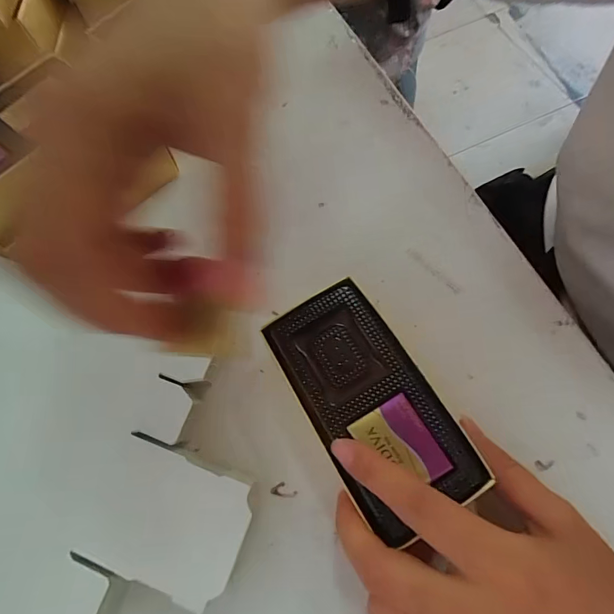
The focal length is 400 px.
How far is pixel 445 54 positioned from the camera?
4.251 feet

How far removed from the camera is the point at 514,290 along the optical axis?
0.753 feet

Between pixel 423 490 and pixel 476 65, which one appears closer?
pixel 423 490

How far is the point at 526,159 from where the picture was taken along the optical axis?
3.789 ft

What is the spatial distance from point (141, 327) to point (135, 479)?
0.351ft

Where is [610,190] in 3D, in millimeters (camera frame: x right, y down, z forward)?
(182, -70, 237)

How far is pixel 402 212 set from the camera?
0.843 feet

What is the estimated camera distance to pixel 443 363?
0.718 feet

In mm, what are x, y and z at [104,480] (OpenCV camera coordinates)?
(-97, 83, 188)

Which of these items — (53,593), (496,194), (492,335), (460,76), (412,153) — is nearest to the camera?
(53,593)

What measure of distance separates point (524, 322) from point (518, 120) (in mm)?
1217

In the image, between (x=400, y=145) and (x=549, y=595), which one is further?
(x=400, y=145)

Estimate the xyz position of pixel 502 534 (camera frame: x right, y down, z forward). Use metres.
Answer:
(0.072, 0.084, 0.146)

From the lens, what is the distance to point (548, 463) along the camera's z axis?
0.196 meters

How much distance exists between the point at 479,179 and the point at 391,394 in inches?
44.75

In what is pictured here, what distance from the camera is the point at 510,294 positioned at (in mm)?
229

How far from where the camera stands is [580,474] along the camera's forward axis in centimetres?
19.4

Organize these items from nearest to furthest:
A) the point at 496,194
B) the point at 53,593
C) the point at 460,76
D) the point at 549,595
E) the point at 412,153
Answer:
the point at 549,595 → the point at 53,593 → the point at 412,153 → the point at 496,194 → the point at 460,76

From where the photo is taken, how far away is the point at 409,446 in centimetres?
17.7

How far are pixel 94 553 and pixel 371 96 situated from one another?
0.323 metres

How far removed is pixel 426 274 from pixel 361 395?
90 mm

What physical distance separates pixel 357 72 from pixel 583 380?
0.855ft

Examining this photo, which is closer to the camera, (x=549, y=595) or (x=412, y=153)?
(x=549, y=595)
